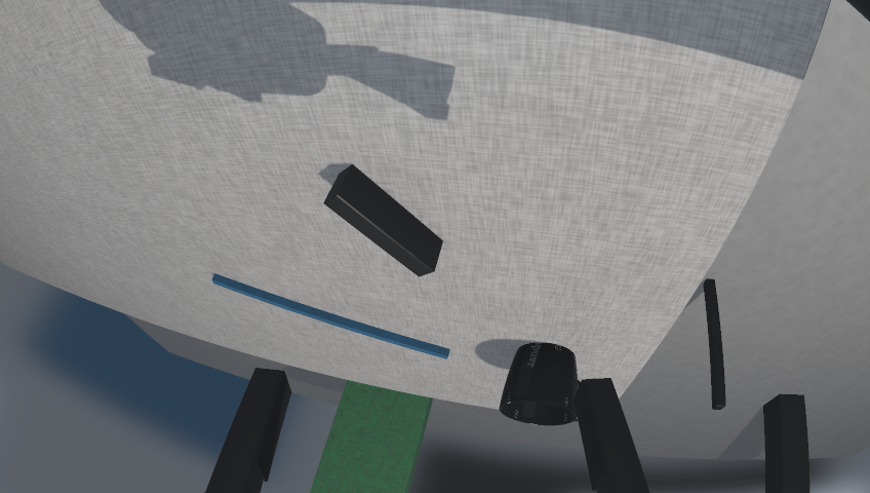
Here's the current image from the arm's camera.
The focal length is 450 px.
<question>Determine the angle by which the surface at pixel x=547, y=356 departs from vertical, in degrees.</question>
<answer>10</answer>
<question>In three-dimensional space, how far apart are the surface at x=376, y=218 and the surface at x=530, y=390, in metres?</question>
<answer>0.218</answer>
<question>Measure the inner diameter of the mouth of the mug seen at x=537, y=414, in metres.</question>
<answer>0.073</answer>
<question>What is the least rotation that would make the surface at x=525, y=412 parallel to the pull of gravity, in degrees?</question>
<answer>3</answer>
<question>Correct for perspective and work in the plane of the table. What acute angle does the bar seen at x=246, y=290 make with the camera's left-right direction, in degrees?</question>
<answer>10</answer>
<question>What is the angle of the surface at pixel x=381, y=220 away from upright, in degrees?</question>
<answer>0</answer>
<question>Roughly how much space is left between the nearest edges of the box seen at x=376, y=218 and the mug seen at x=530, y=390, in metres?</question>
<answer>0.157</answer>
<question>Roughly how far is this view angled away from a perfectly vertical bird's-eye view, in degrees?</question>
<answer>55</answer>
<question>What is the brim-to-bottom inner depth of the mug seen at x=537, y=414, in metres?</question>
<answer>0.059</answer>
